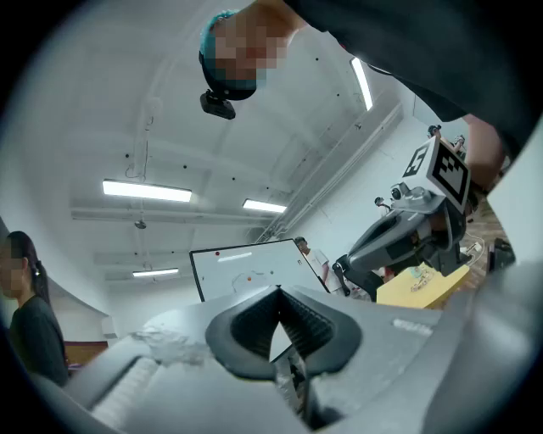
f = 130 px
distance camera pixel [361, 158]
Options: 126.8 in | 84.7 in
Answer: 126.8 in
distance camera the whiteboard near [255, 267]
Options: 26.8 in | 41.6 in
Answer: 41.6 in
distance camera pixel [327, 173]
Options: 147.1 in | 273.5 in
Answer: 147.1 in
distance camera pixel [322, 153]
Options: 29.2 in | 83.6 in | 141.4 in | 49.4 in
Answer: 141.4 in
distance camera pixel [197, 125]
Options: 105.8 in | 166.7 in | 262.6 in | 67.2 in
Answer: 67.2 in
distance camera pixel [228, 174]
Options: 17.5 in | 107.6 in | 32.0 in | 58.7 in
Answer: 107.6 in
